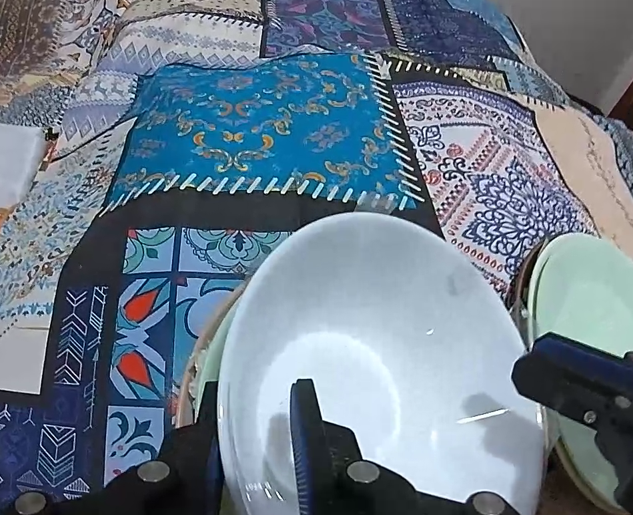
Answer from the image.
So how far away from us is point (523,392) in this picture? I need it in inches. From where the picture was taken, point (523,392) is about 5.5 in away.
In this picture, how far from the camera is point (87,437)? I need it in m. The distance from the camera to point (87,437) is 0.148 m.
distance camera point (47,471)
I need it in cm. Along the camera's viewing axis, point (47,471) is 13.4 cm out.
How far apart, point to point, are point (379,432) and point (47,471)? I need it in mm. The actual distance between point (379,432) and point (47,471) is close to 145 mm.
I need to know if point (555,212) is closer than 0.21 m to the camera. Nope.
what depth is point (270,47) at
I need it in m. Looking through the camera, point (270,47) is about 0.468 m away.
